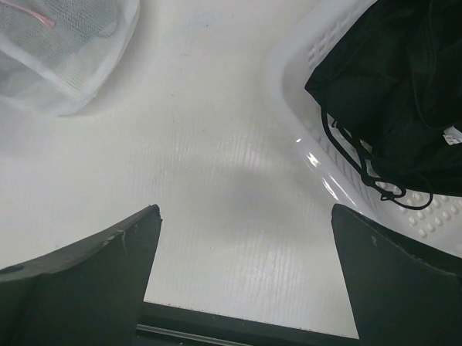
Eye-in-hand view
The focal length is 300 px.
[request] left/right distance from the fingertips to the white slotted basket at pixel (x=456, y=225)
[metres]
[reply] right 0.206
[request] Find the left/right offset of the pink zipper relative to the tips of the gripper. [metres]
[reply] left 0.155
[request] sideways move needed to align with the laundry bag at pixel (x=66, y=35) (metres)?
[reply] left 0.148
